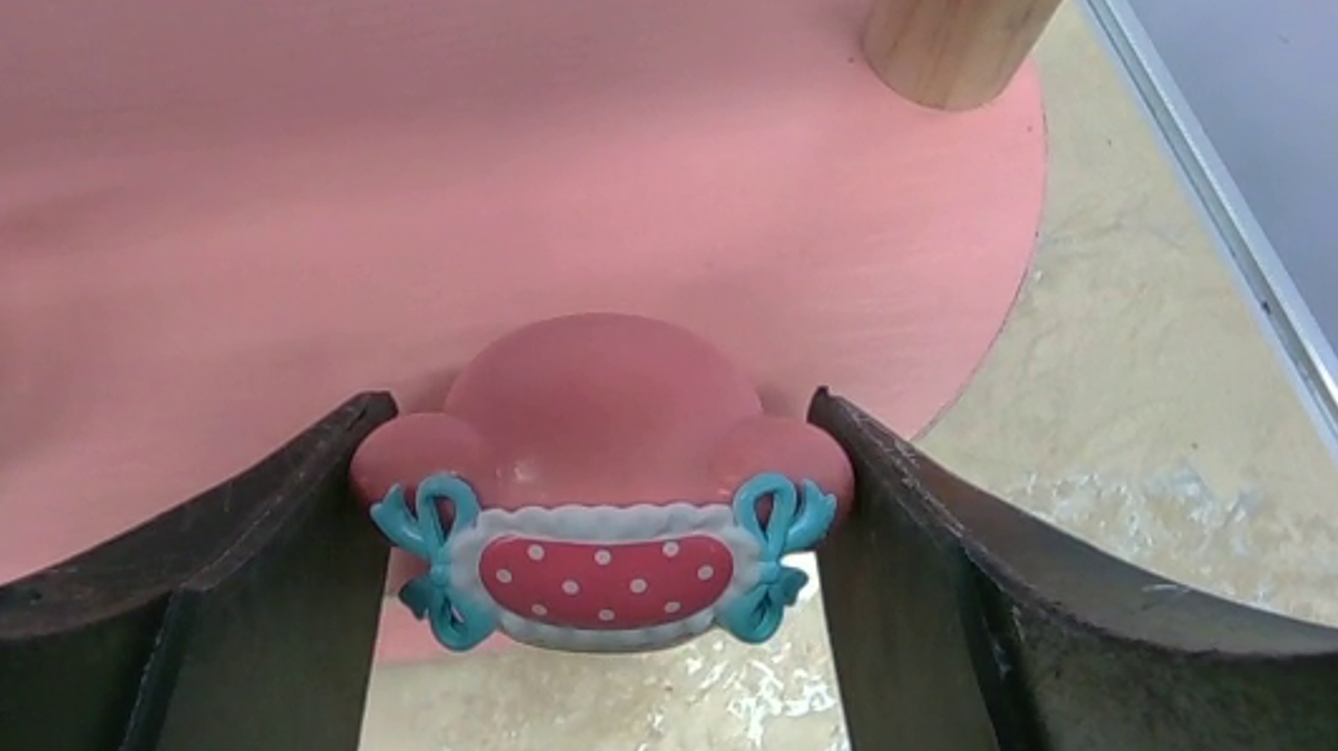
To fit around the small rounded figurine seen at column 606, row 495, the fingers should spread 5.9 cm.
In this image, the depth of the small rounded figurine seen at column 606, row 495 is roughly 11.3 cm.
